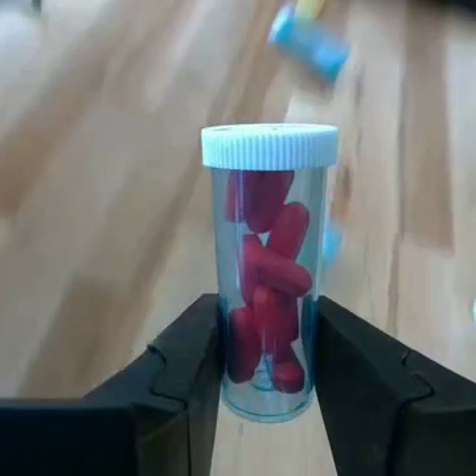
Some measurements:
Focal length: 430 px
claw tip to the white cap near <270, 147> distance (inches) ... 1.9
